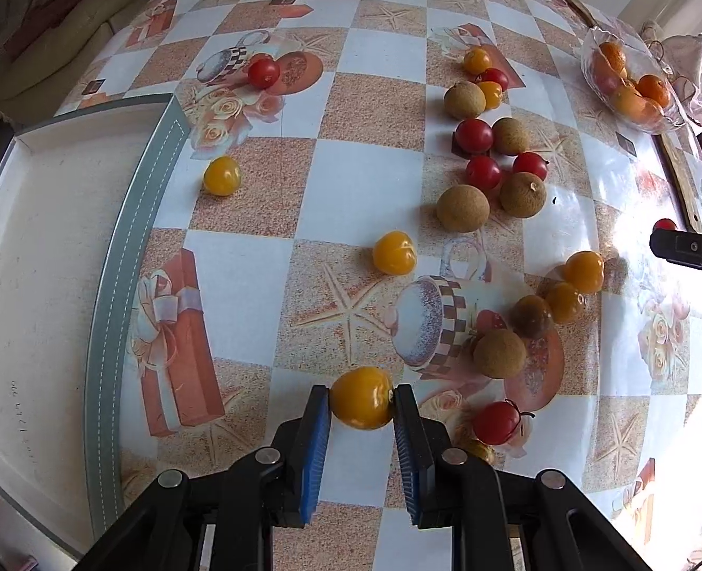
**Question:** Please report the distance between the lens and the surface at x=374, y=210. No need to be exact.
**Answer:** 17 cm

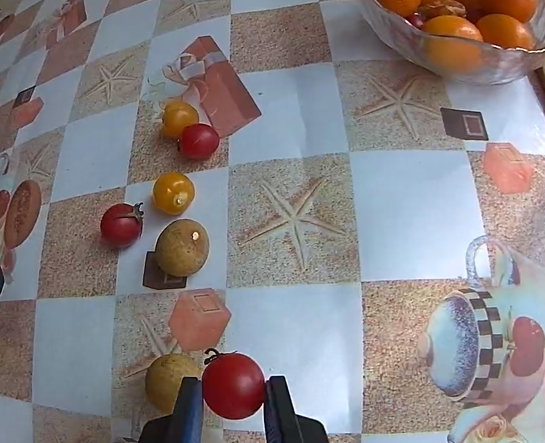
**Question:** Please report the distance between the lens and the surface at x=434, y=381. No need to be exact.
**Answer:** 14 cm

